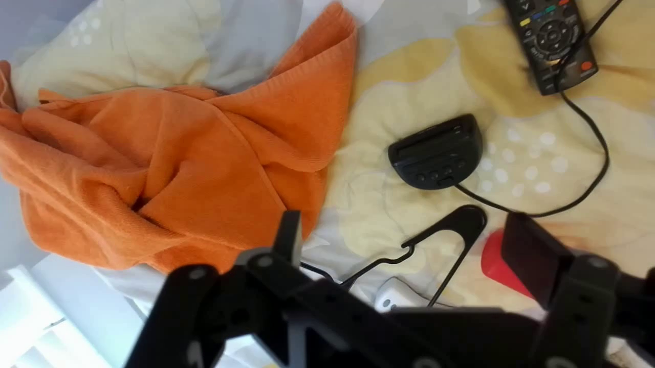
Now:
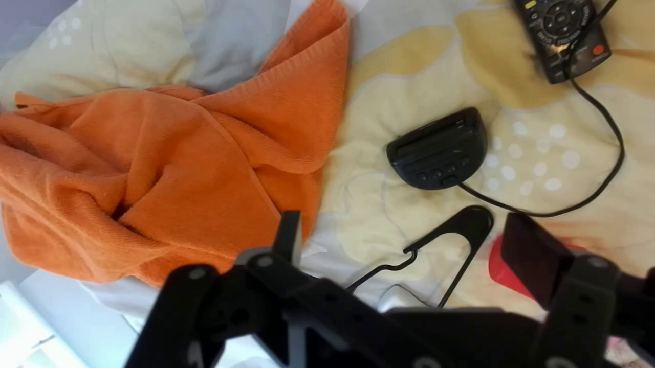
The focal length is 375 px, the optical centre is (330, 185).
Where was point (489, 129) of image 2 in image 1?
[485, 134]
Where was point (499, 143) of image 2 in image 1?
[493, 148]
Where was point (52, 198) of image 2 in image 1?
[78, 190]
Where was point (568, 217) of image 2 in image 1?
[557, 218]
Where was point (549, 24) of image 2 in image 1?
[542, 41]
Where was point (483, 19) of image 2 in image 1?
[481, 33]
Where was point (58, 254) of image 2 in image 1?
[75, 241]
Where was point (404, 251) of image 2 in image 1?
[402, 246]
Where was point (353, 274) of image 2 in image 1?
[353, 266]
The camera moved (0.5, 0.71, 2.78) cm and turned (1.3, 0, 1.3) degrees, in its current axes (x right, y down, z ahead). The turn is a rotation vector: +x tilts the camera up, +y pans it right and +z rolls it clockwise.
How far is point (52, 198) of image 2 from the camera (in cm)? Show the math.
Same point in image 1: (78, 190)
Lens distortion: small
Corrected for the turn = (78, 190) rotated by (-1.3, 0, -1.3) degrees = (78, 204)
Parallax in x = 78 − 52 = 26 px
Pixels from centre = 78 − 330 = -252 px
Depth = (focal length × move right − pixels from centre × move ahead) ÷ parallax = (375 × 0.5 − (-252) × 2.78) ÷ 26 = (187.5 − (-700.56)) ÷ 26 = 888.06 ÷ 26 = 34.2 cm
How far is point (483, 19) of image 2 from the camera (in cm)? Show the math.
Same point in image 1: (481, 33)
Lens distortion: small
Corrected for the turn = (481, 33) rotated by (-1.3, 0, -1.3) degrees = (476, 39)
Parallax in y = 39 − 19 = 20 px
Pixels from centre = 39 − 185 = -146 px
Depth = (focal length × move down − pixels from centre × move ahead) ÷ parallax = (375 × 0.71 − (-146) × 2.78) ÷ 20 = (266.25 − (-405.88)) ÷ 20 = 672.13 ÷ 20 = 33.6 cm
